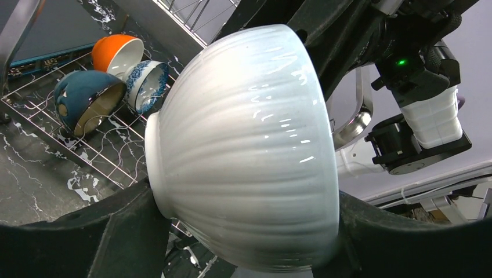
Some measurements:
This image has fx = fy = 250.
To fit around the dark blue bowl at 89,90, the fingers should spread 103 mm.
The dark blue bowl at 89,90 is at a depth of 377 mm.
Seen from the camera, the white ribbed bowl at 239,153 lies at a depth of 77 mm.
